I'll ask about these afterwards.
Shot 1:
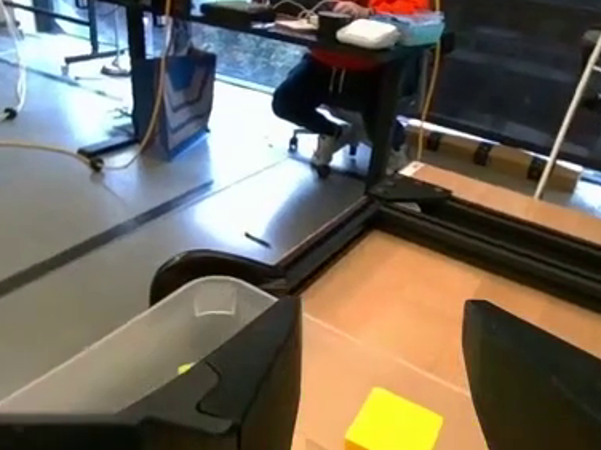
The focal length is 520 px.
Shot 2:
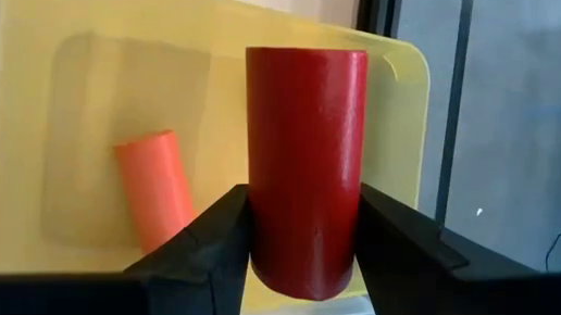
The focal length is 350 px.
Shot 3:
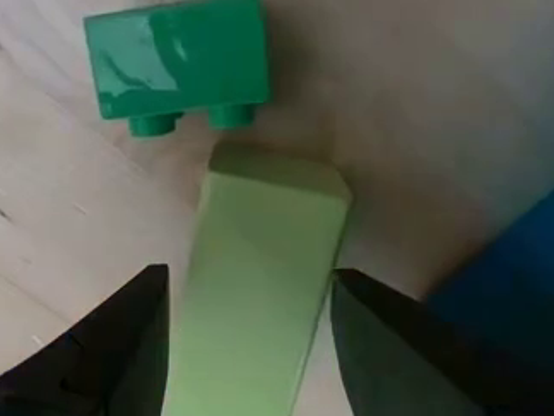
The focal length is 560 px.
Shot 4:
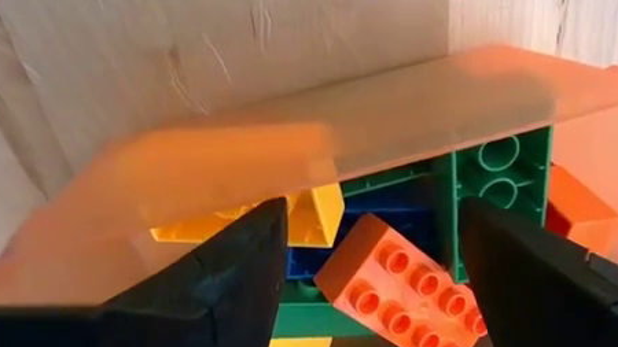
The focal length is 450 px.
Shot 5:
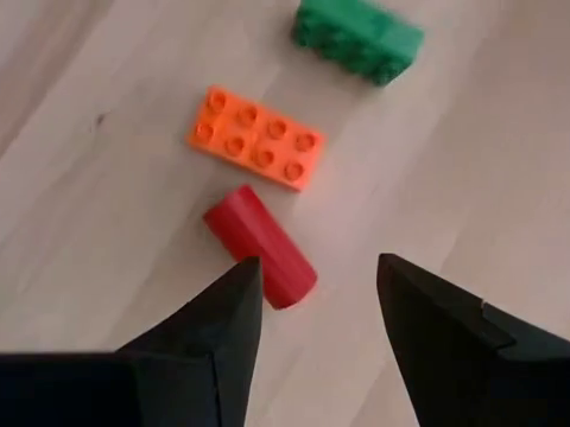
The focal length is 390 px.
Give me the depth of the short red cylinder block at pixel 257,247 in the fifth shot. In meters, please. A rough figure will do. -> ~0.2 m
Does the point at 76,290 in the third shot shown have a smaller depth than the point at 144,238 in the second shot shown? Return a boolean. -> True
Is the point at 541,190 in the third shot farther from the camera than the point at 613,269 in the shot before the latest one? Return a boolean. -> True
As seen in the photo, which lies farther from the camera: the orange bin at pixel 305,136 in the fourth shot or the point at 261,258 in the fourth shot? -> The orange bin at pixel 305,136 in the fourth shot
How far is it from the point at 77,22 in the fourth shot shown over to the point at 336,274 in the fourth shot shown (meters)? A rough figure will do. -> ~0.1 m
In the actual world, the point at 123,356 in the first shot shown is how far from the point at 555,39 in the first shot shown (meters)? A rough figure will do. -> ~3.0 m
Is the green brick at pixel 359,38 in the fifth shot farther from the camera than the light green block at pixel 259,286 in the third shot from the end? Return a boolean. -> True
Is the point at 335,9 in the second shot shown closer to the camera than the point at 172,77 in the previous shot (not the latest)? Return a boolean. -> False
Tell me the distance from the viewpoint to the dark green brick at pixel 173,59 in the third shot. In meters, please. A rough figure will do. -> ~0.1 m
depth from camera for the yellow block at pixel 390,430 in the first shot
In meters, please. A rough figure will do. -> ~0.2 m
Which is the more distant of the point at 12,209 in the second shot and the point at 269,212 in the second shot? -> The point at 12,209 in the second shot
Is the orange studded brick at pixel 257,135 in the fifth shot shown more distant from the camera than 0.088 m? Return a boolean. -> True
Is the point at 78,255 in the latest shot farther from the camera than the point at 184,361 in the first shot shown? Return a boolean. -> False
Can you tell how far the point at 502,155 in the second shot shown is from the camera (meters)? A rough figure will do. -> ~1.8 m
